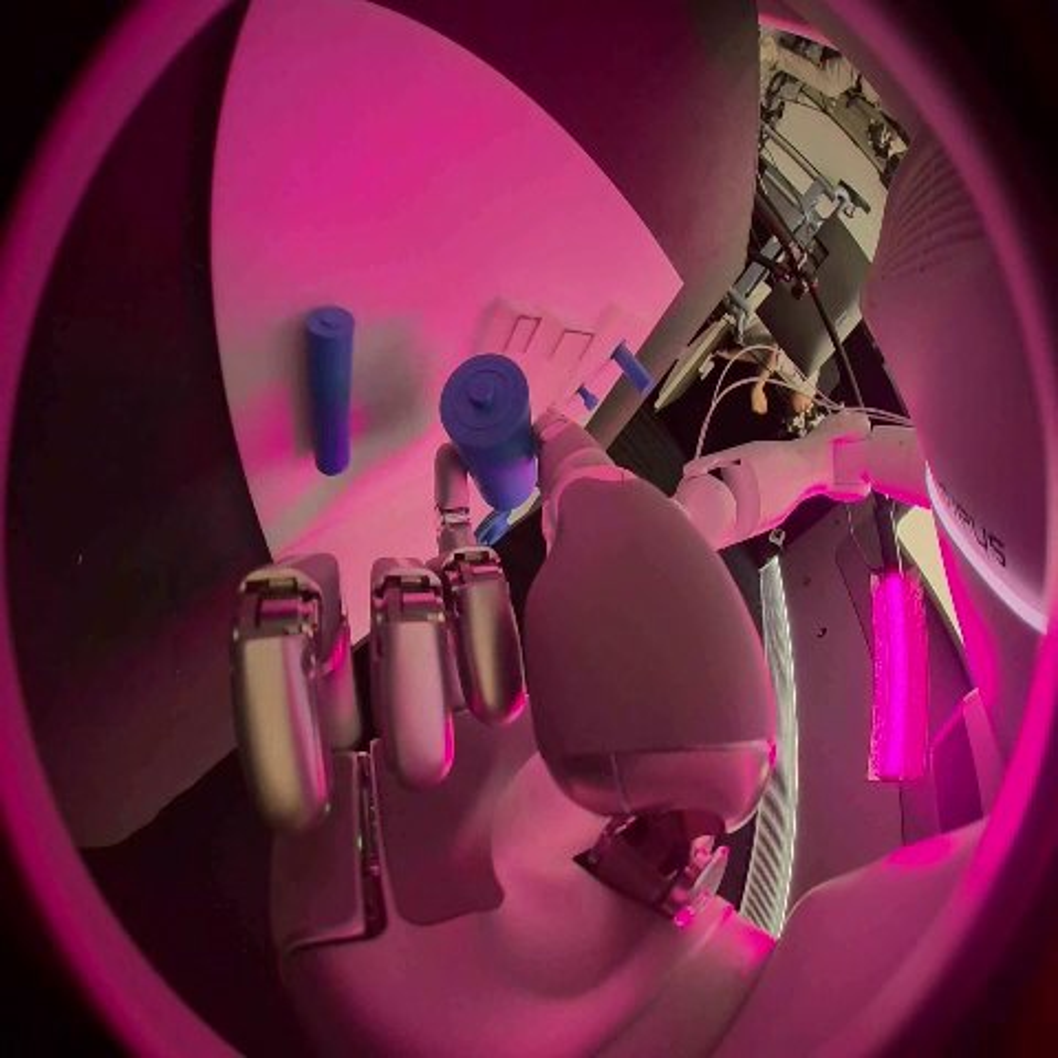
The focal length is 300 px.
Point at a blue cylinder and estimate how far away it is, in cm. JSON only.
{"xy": [329, 331], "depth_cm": 6.3}
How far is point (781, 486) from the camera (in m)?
0.324
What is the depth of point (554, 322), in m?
0.134
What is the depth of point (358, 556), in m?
0.185
